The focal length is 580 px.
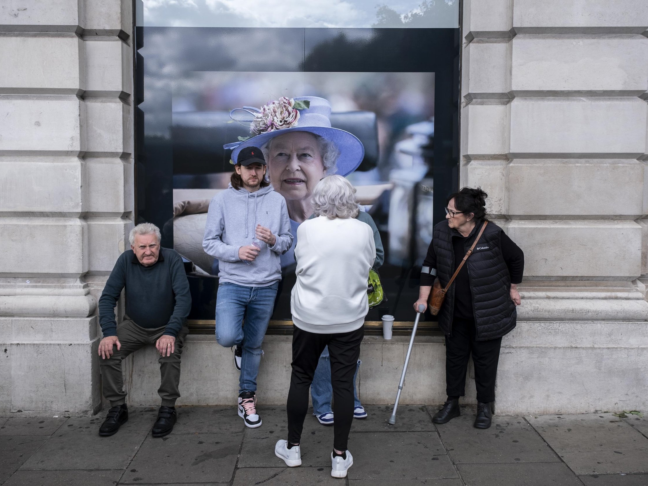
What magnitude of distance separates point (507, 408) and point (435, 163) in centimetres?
209

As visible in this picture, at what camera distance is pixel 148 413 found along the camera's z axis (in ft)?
15.2

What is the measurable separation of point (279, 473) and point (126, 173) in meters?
2.67

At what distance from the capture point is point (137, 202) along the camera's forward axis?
4.92 m

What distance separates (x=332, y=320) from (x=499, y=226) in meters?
1.94

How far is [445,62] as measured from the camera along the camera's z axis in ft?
16.1

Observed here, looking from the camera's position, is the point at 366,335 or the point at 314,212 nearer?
the point at 314,212

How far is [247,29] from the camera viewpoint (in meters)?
4.93

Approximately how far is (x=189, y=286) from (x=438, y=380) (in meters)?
2.20

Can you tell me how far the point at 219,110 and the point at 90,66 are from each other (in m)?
1.06

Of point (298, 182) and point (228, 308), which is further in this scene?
point (298, 182)

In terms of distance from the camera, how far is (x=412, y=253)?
5003 mm

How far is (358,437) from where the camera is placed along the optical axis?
414 centimetres

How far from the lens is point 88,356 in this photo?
453 centimetres

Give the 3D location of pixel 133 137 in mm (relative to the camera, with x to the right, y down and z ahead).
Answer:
(-1605, -886, 4865)

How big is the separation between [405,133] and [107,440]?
11.0 ft

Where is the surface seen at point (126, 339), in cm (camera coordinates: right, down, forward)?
(-149, 73, 437)

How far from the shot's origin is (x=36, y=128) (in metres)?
4.54

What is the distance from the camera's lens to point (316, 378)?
174 inches

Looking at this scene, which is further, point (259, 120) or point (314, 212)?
point (259, 120)

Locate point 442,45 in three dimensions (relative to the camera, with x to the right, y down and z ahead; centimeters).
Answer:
(101, -168, 491)
